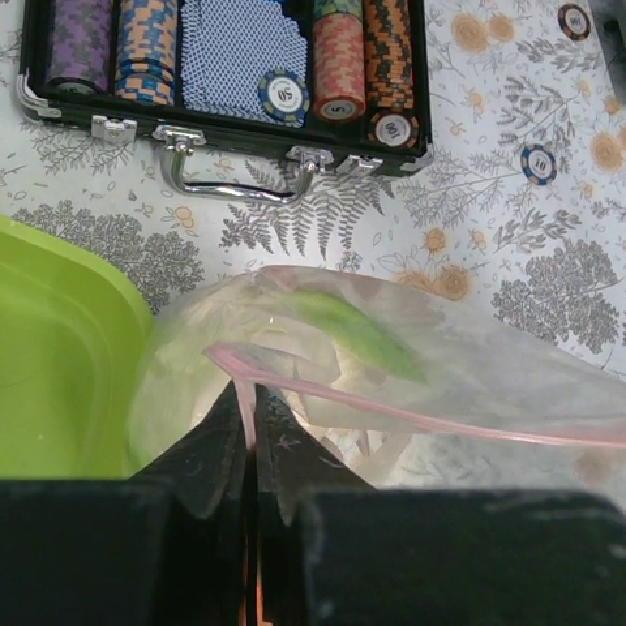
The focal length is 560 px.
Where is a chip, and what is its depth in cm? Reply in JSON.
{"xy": [283, 90], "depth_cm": 40.9}
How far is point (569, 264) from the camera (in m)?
0.51
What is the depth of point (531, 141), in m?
0.52
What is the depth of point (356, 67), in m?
0.41
